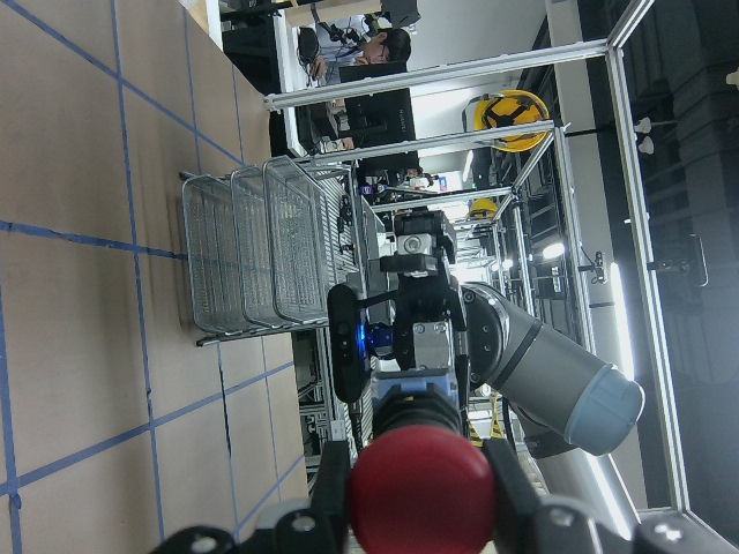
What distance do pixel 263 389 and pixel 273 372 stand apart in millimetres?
82

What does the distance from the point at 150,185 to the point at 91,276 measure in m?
0.211

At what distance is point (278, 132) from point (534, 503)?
1.943m

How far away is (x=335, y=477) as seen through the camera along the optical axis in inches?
5.26

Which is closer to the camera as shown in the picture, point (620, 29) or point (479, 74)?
point (620, 29)

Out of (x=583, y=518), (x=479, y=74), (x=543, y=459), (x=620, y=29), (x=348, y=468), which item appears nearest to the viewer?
(x=583, y=518)

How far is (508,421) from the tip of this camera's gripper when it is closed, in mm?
386

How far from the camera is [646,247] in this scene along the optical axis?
4.300ft

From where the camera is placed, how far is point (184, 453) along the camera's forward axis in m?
0.797

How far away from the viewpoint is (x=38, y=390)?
20.77 inches

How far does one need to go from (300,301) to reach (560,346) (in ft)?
1.871

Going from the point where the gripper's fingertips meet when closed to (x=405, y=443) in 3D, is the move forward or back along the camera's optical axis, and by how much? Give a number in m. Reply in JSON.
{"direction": "back", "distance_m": 0.029}

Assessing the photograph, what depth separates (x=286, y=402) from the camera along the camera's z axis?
132.4cm

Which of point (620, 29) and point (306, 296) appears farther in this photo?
point (620, 29)

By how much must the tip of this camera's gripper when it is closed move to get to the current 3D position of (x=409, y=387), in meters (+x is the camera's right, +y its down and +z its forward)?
(0.000, -0.021, 0.018)

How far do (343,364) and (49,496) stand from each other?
37.5 cm

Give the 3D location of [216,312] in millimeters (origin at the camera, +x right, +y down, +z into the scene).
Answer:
(-260, 55, 893)

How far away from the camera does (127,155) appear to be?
0.743 meters

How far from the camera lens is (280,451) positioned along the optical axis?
4.044 feet

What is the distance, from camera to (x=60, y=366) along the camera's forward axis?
563 millimetres

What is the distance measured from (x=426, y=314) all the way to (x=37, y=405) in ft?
1.465

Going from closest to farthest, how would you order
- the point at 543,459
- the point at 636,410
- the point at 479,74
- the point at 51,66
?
the point at 636,410, the point at 543,459, the point at 51,66, the point at 479,74

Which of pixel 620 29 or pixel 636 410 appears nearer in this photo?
pixel 636 410

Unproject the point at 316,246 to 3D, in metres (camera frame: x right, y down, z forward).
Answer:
(-0.113, -0.066, 1.082)

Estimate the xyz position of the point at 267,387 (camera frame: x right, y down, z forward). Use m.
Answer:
(-0.235, 0.241, 1.196)

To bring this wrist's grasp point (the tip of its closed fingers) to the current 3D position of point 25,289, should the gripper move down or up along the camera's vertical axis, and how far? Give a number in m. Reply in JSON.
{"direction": "up", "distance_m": 0.048}

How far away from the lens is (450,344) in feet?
0.912
